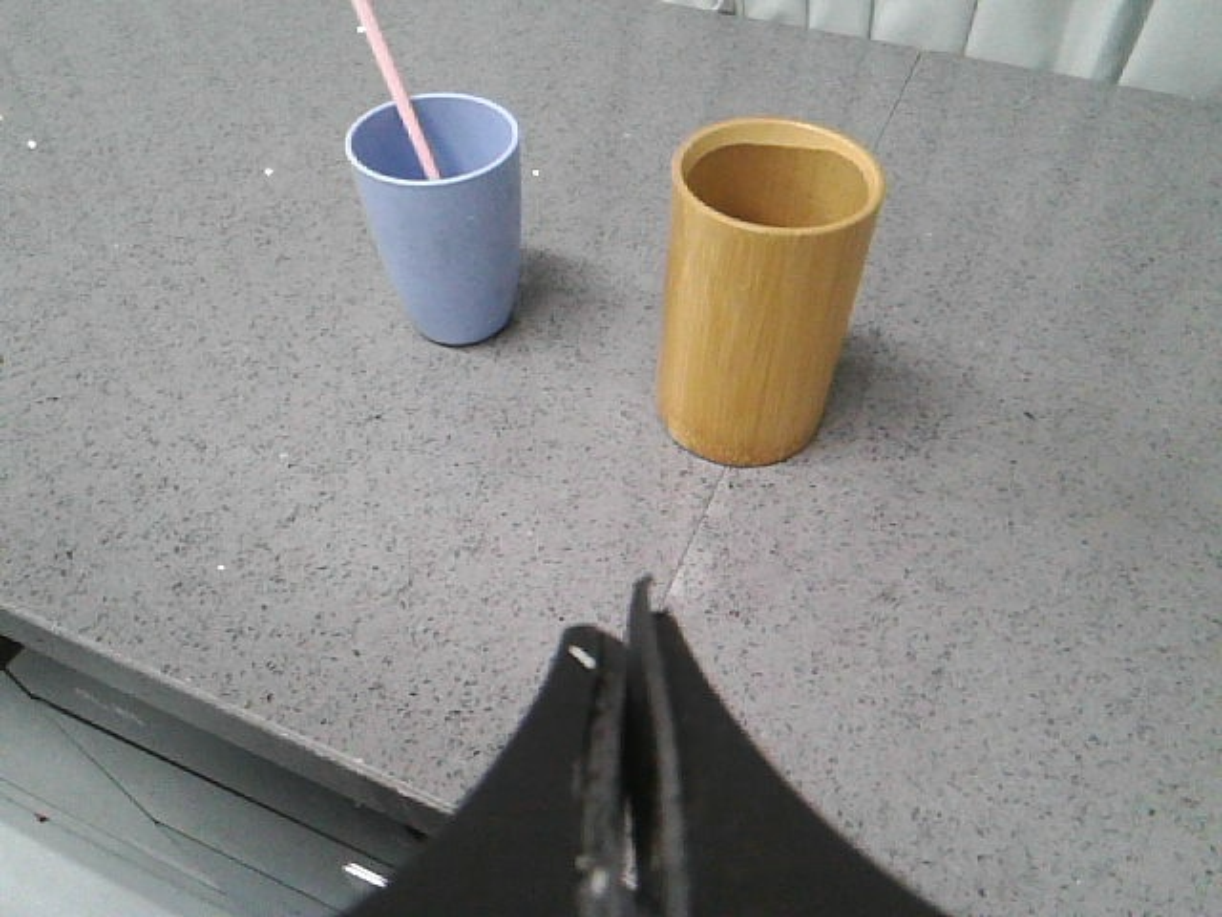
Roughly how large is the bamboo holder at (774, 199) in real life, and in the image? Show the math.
Real size ~ 14.7 cm
Edges: (759, 463), (782, 120)
Apparent size = sqrt((782 - 759)**2 + (463 - 120)**2) = 344 px
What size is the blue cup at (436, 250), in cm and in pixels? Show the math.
Real size ~ 11.9 cm
Edges: (430, 94), (440, 342)
Apparent size = sqrt((440 - 430)**2 + (342 - 94)**2) = 248 px
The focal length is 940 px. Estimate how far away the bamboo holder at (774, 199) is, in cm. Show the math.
Depth = focal length * real size / apparent size = 940 * 14.7 / 344 = 40.2 cm
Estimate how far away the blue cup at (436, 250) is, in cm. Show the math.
Depth = focal length * real size / apparent size = 940 * 11.9 / 248 = 45.1 cm
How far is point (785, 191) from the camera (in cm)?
40.4
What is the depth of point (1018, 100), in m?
0.660
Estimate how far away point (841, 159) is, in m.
0.382
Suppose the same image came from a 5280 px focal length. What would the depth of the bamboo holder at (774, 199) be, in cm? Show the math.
Depth = focal length * real size / apparent size = 5280 * 14.7 / 344 = 225.6 cm
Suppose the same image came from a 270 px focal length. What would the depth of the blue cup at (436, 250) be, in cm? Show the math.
Depth = focal length * real size / apparent size = 270 * 11.9 / 248 = 13.0 cm
